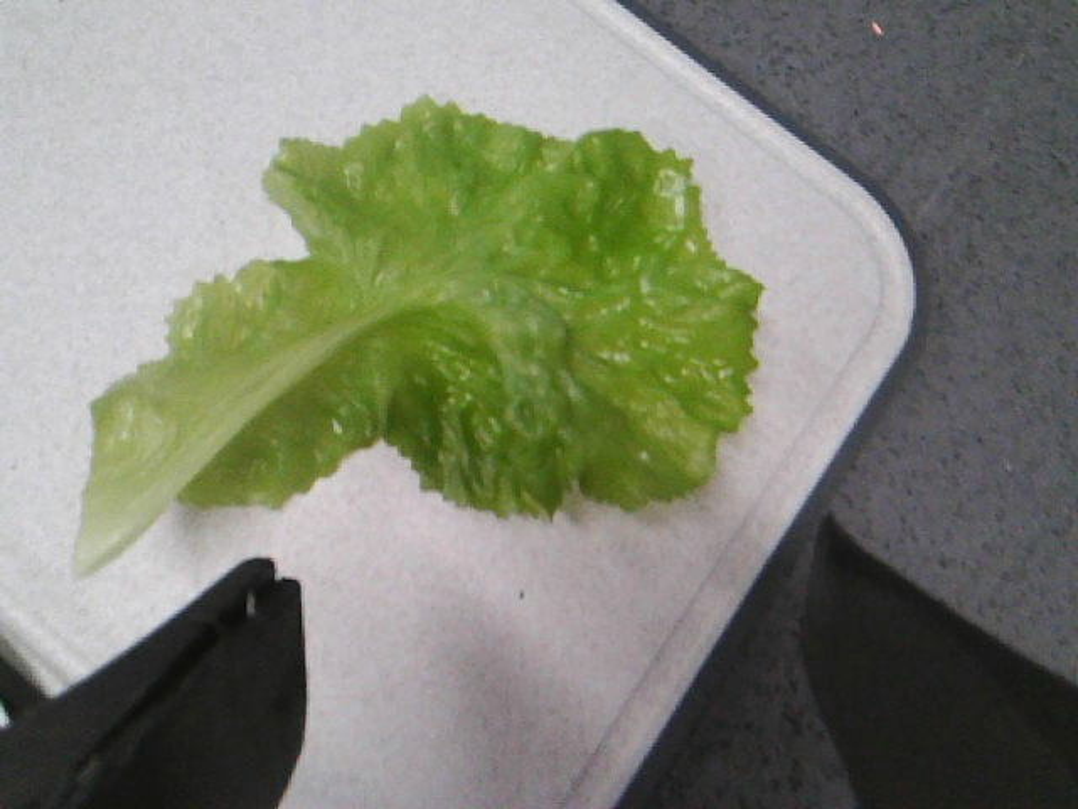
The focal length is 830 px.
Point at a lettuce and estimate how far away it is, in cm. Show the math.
Location: (514, 307)
Endpoints: (168, 345), (750, 278)
Apparent size = √((750 − 168)² + (345 − 278)²) = 586 px
Physical size ≈ 14.1 cm
Depth = focal length × physical size ÷ apparent size = 830 × 14.1 ÷ 586 = 20.0 cm
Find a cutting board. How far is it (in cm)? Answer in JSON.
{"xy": [502, 664], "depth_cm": 19.6}
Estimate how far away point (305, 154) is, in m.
0.21
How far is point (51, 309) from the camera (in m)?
0.20
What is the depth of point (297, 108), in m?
0.23
